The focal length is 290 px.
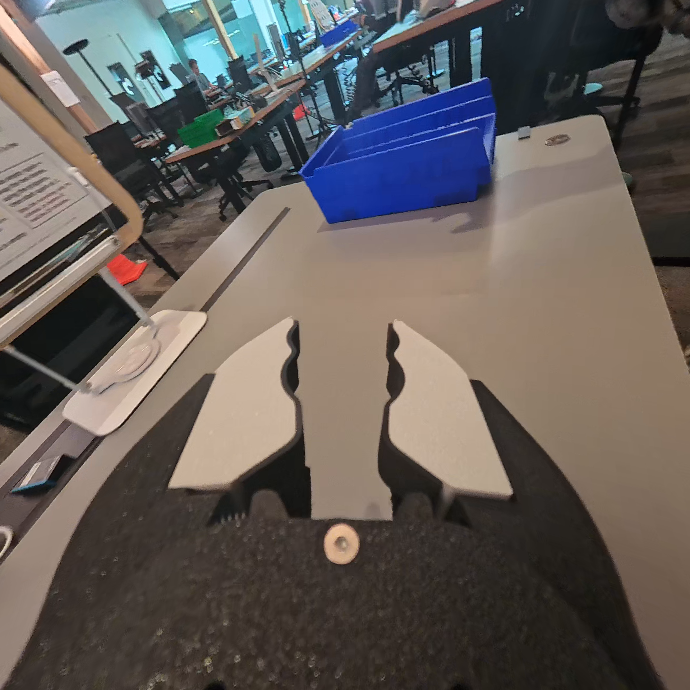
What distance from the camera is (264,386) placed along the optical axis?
87mm

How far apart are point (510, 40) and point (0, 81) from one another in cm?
196.4

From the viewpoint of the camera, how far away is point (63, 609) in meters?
0.04

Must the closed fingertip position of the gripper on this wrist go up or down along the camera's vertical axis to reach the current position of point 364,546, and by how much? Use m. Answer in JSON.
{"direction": "down", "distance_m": 0.044}

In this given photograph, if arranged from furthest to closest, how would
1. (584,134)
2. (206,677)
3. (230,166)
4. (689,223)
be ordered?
(230,166), (584,134), (689,223), (206,677)

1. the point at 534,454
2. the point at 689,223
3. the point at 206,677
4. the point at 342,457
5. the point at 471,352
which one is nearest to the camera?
the point at 206,677

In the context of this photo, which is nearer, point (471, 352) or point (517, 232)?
point (471, 352)

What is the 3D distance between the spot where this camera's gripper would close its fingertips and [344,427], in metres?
0.16

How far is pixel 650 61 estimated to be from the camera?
2117 mm

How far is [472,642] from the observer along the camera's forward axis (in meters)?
0.04

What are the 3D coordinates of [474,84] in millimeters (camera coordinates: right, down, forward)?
(217, -434, 483)

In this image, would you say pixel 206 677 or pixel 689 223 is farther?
pixel 689 223

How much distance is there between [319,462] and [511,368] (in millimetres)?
193

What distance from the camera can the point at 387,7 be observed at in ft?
9.19

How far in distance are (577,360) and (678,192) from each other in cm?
178.1

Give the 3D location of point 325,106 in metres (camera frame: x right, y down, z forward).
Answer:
(-0.298, -3.564, 4.320)

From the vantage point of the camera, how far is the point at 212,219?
3.25 m

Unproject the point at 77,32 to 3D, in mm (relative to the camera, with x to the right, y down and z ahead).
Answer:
(-4284, -5005, 4642)

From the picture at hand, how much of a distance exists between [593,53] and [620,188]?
1747 mm

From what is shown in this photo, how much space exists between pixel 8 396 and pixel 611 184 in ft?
4.92

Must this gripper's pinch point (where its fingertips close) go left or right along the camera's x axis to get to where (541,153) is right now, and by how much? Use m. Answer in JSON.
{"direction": "right", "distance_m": 0.319}

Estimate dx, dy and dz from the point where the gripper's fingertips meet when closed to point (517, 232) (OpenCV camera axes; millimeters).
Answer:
(222, -134, 228)

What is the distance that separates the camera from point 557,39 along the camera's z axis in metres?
1.32

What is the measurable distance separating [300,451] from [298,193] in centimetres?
77.3

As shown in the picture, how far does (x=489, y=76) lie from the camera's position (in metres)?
1.55

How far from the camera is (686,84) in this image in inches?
70.34

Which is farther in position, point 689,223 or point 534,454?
point 689,223
